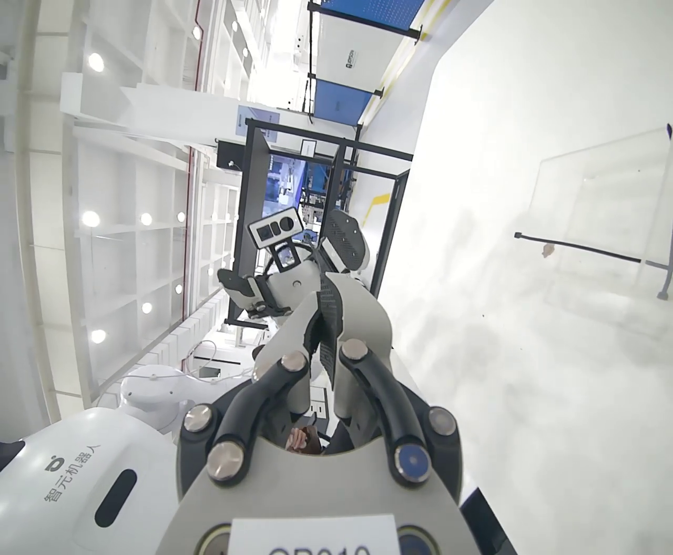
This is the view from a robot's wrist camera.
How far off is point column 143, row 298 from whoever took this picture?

318.1 cm

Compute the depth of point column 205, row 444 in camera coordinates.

6.2 cm

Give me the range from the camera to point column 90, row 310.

240.6 cm

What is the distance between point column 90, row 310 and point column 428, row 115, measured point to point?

322.4 cm

